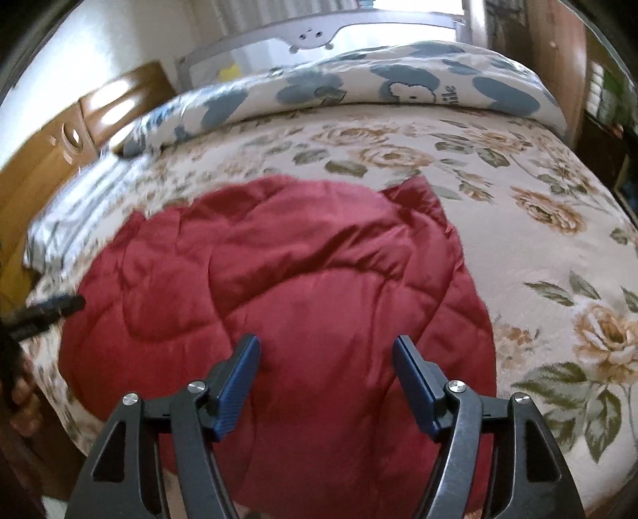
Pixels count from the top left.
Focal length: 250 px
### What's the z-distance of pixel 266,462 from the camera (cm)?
9.7 centimeters.

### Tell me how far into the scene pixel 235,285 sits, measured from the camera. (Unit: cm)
16.1 centimeters.

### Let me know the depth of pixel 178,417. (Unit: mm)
56 millimeters.

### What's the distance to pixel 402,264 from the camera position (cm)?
16.3 centimeters.

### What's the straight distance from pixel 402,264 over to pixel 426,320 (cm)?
4.2 centimeters.

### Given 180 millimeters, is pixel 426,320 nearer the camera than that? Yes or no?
Yes.

